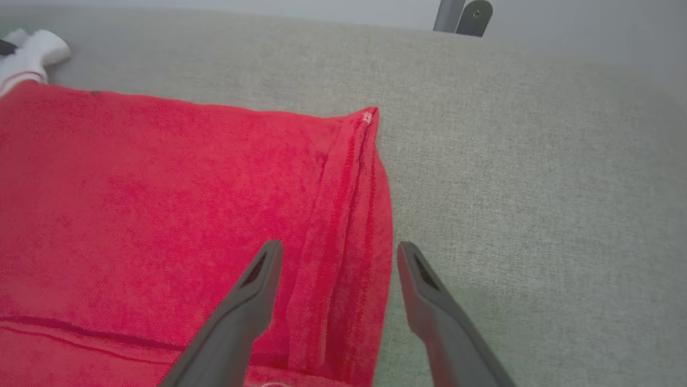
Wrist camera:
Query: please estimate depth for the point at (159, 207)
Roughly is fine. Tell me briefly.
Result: 17 centimetres, roughly.
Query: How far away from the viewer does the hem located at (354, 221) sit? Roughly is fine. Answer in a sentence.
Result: I'd estimate 17 centimetres.
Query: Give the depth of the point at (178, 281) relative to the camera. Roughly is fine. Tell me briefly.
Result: 16 centimetres.
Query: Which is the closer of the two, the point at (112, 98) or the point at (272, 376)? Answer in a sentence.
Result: The closer one is the point at (272, 376).
